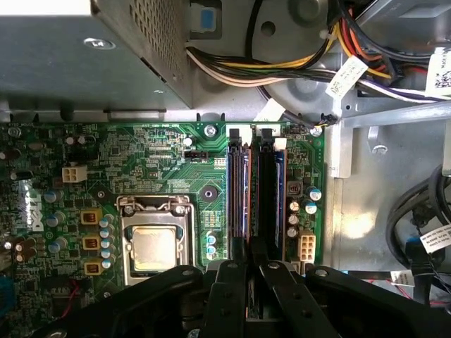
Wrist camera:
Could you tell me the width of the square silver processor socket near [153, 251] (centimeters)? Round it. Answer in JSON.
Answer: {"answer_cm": 3}
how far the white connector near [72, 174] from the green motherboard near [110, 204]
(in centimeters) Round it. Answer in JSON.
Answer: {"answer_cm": 3}
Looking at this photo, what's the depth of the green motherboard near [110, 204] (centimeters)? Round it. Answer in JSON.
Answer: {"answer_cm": 19}
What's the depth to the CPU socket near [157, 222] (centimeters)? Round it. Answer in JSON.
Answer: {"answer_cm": 19}
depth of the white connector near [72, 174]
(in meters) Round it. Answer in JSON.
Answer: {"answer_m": 0.18}
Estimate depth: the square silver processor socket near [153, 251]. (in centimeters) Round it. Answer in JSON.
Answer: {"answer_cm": 19}
